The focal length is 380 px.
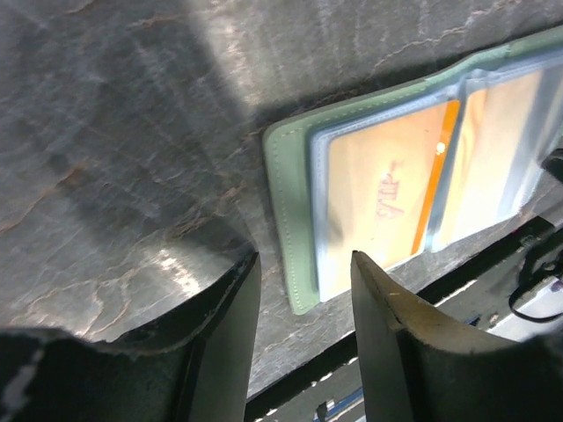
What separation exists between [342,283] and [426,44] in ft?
0.355

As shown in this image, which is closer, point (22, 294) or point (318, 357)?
point (22, 294)

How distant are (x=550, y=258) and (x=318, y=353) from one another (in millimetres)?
206

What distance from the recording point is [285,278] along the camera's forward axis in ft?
0.546

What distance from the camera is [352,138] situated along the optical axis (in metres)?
0.129

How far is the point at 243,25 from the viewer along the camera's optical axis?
0.097m

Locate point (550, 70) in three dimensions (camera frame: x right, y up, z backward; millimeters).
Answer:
(113, 59, -151)

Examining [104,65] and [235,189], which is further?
[235,189]

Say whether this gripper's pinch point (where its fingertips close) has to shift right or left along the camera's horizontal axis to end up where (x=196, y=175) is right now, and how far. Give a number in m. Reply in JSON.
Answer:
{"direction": "left", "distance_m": 0.035}

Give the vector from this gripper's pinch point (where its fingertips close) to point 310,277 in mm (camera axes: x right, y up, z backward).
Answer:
(4, -11, -21)

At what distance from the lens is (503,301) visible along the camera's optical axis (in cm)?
31.2

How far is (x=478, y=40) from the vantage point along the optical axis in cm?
13.2

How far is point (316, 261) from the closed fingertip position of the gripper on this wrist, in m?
0.016

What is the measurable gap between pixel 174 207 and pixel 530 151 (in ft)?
0.562

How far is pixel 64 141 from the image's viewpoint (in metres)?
0.096

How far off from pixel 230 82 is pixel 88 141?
39 mm

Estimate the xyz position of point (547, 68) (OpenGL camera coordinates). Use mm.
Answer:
(111, 60, -150)

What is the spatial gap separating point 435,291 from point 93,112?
0.236m

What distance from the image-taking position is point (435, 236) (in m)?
0.187

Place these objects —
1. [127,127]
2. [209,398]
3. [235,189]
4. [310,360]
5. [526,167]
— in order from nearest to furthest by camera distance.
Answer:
[209,398] → [127,127] → [235,189] → [526,167] → [310,360]

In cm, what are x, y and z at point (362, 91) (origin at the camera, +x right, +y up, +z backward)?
(2.7, 4.0, -12.5)

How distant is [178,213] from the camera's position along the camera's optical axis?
12.4 centimetres

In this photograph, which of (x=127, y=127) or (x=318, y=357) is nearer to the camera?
(x=127, y=127)

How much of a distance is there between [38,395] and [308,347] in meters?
0.197

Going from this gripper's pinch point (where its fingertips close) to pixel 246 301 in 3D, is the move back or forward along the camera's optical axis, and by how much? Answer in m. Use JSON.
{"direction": "back", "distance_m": 0.036}

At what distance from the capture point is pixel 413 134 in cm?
13.9

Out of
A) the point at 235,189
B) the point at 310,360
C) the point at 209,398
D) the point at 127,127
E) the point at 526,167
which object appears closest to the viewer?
the point at 209,398
